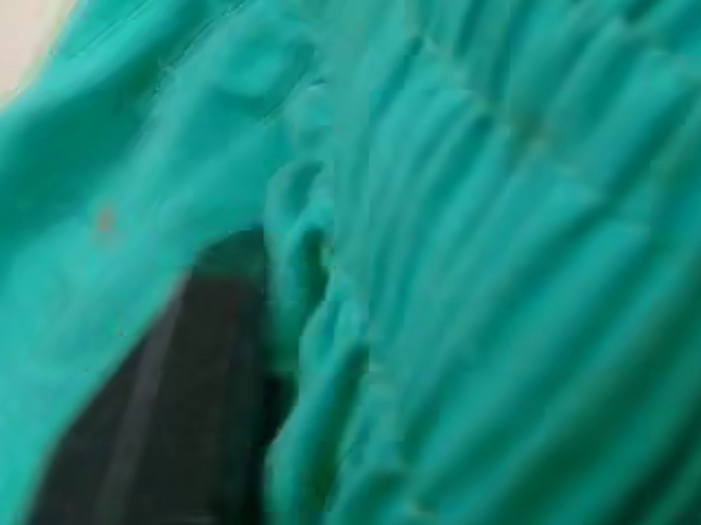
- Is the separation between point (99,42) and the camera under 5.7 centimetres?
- no
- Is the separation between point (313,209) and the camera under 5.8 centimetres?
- no
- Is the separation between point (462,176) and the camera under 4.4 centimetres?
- no
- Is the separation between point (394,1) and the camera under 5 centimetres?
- no
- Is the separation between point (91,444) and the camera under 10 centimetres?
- yes
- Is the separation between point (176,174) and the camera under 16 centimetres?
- yes
